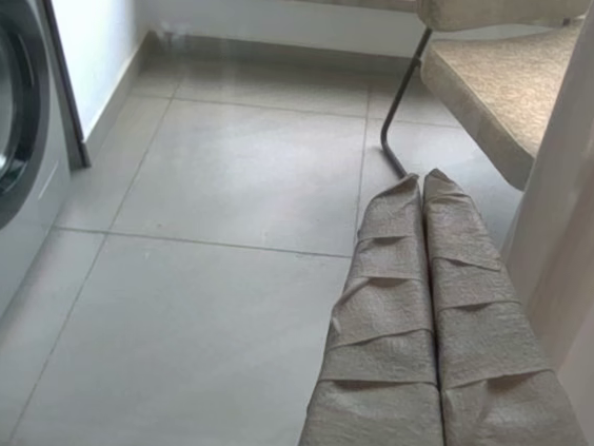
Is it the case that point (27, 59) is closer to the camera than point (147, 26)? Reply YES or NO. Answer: YES
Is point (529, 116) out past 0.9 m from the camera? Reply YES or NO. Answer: YES
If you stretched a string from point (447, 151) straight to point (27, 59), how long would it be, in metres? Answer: 1.09 m
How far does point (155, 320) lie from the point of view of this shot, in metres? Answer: 1.48 m
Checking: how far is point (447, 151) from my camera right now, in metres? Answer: 1.91 m
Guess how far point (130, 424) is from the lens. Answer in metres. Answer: 1.30 m
